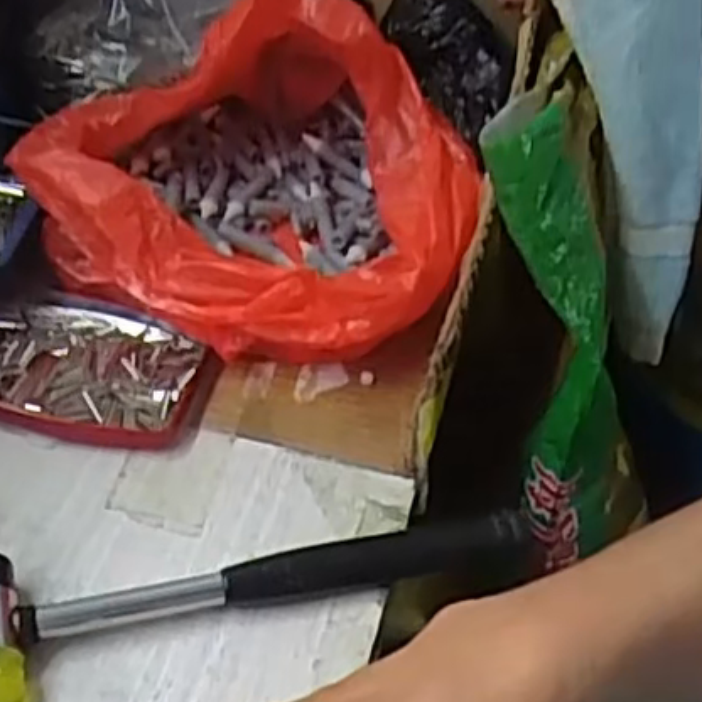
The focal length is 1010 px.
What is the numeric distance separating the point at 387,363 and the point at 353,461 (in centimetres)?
5.4

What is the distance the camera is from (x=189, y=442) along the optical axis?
1.536 ft

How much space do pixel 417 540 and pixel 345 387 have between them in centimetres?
9.9

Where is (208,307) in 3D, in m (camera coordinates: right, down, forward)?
(-0.068, -0.020, 0.481)

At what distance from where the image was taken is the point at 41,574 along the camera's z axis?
0.418 meters

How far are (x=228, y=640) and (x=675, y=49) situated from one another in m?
0.312

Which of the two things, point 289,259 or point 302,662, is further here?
point 289,259

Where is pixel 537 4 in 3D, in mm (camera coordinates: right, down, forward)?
(91, -169, 498)

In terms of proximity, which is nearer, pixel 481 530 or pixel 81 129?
pixel 481 530

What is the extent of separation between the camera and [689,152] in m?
0.475

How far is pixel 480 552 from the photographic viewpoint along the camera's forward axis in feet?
1.403

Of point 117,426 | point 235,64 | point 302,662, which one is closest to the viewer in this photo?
point 302,662

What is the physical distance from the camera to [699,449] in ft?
2.172

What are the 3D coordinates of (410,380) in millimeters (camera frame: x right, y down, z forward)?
(29, 14, 496)

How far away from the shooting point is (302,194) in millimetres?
602

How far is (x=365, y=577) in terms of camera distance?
0.418 meters

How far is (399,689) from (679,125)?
31.0cm

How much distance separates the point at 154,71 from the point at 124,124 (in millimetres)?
88

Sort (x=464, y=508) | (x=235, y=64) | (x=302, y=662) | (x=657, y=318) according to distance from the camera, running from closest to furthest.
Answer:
(x=302, y=662) < (x=657, y=318) < (x=235, y=64) < (x=464, y=508)

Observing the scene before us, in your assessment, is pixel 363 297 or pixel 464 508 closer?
pixel 363 297

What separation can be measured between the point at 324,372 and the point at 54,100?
0.818 feet

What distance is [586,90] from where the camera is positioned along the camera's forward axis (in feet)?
1.570

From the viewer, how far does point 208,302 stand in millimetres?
481
